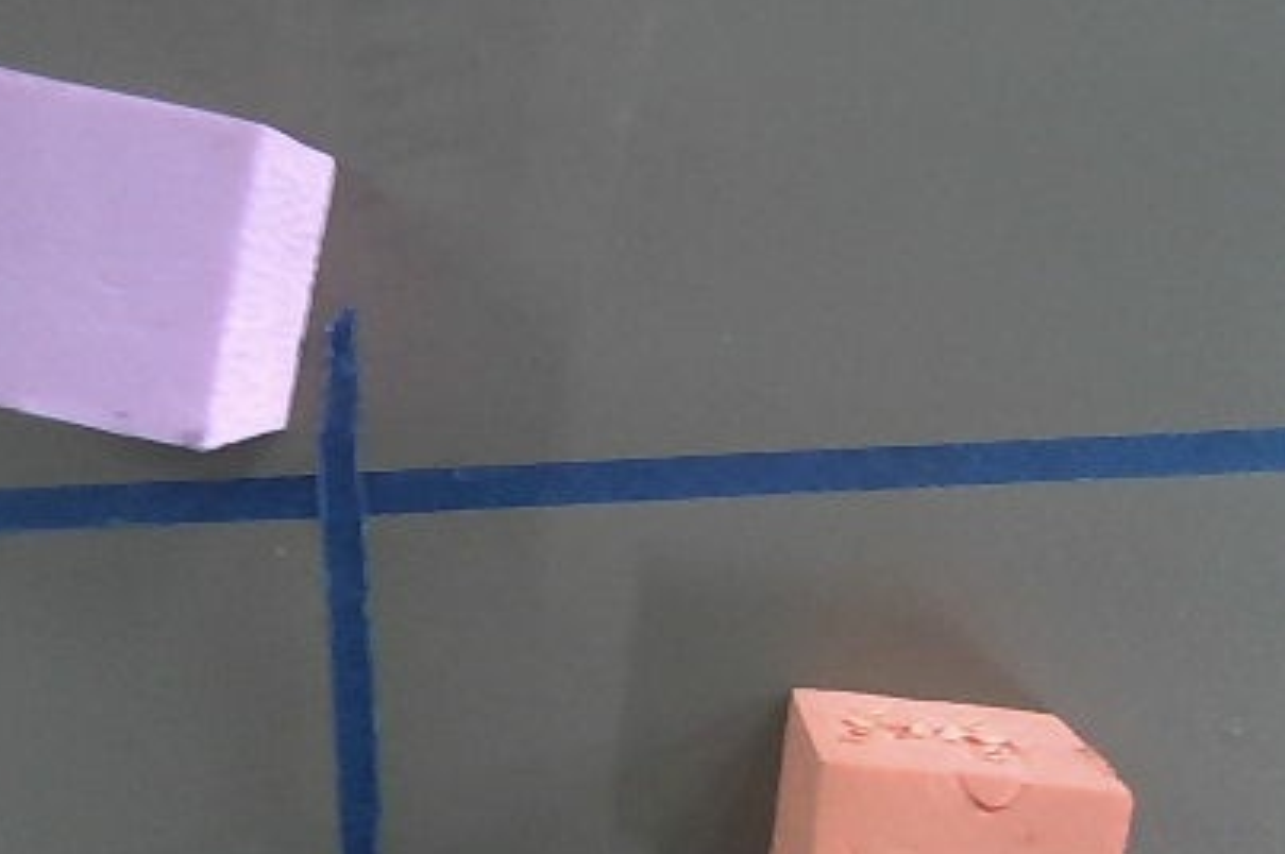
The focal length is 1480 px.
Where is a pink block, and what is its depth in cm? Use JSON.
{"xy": [100, 253], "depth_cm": 26.5}
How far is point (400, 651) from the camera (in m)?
0.335
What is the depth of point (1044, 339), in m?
0.335
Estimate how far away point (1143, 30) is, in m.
0.328
